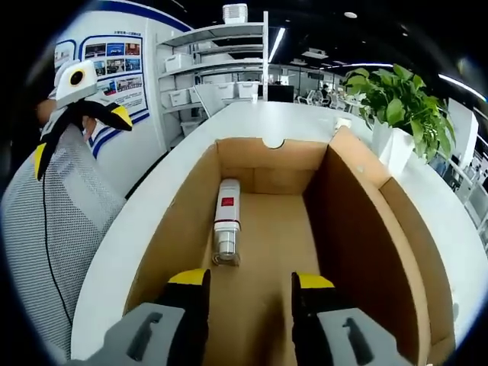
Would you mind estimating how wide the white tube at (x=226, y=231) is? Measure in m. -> 0.027 m
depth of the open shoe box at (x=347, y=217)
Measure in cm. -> 13.7 cm
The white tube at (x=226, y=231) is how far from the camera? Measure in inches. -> 6.3 in
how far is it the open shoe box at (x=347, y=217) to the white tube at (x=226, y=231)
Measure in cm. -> 12.3 cm
